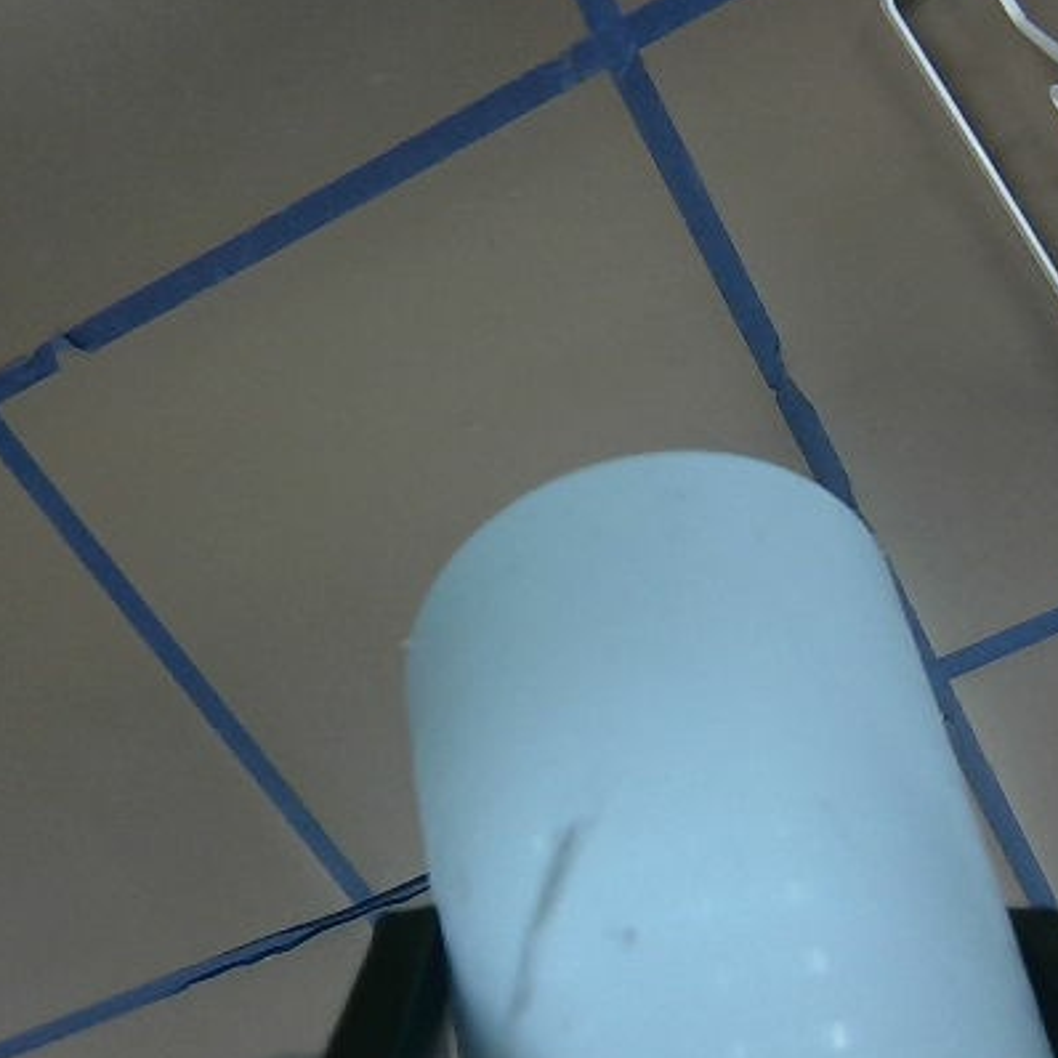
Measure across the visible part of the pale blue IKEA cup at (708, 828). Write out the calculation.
Actual size ≈ 6.0 cm
Edge pixels: (428, 877), (963, 785)
Size in pixels = √((963 - 428)² + (877 - 785)²) = 543 px
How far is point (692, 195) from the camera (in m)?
0.370
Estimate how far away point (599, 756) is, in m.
0.123
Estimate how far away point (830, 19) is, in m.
0.347
